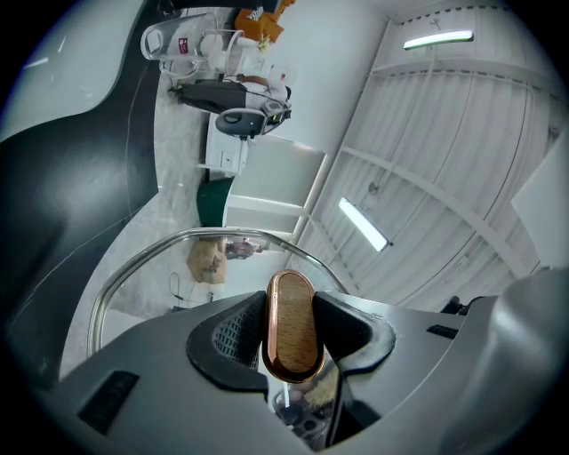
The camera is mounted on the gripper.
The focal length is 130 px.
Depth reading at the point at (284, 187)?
3.27 m

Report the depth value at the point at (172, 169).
1.24 m

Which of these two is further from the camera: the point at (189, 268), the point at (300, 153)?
the point at (300, 153)

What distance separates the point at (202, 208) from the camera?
2.35 m

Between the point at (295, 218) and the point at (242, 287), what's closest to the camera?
the point at (295, 218)

